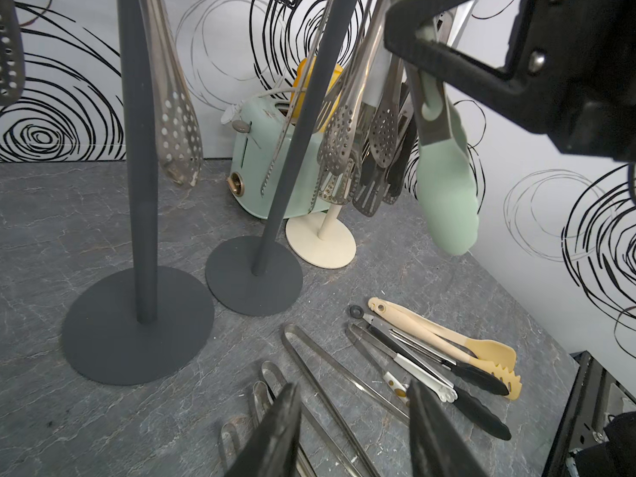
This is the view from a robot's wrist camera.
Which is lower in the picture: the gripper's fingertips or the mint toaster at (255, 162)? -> the gripper's fingertips
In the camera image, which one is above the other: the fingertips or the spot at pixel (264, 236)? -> the spot at pixel (264, 236)
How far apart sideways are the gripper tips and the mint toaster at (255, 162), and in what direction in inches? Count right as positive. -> -5.8
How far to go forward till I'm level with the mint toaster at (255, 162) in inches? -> 14.8
